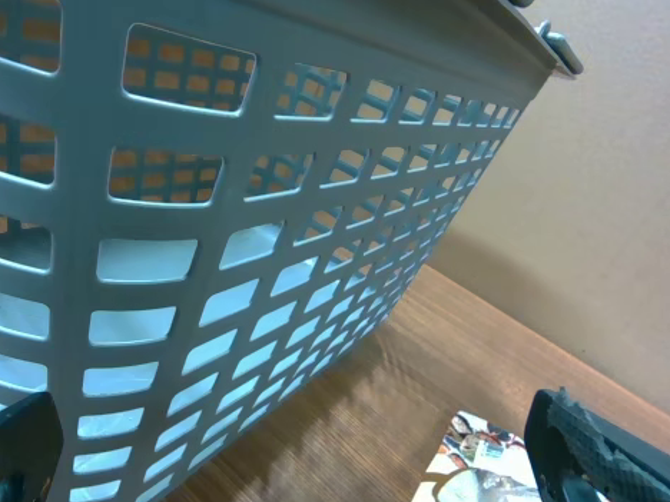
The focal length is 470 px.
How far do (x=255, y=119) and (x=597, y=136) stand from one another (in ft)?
1.818

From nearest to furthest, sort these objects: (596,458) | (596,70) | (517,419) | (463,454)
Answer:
(596,458), (463,454), (517,419), (596,70)

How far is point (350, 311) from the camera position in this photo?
28.6cm

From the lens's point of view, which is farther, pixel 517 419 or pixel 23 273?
pixel 517 419

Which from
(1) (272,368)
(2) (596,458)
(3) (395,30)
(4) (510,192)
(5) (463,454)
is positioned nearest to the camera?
(2) (596,458)

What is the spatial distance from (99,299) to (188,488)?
0.206 m

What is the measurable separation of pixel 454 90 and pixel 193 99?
1.011 ft

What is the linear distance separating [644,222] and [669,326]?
0.119 m

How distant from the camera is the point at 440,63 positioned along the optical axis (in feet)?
0.535

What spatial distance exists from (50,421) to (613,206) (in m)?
0.601

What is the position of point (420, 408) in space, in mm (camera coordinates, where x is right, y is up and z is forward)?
(71, -133, 399)

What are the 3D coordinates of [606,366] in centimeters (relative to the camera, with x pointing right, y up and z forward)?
(32.4, -13.9, 58.2)

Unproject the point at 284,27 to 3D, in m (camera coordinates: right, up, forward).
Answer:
(-0.011, 0.047, 0.097)

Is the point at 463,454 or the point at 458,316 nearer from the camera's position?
the point at 463,454

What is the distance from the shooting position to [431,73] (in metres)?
0.163

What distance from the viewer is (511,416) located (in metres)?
0.435

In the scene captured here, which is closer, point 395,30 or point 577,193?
point 395,30

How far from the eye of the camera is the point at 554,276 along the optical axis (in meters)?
0.598

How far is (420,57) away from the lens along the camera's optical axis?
0.150 meters

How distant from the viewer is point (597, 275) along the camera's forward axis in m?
0.571

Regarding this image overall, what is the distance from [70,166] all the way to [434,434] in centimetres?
36.1

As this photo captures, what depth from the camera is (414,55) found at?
0.479 feet

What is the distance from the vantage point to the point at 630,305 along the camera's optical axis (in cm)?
55.8
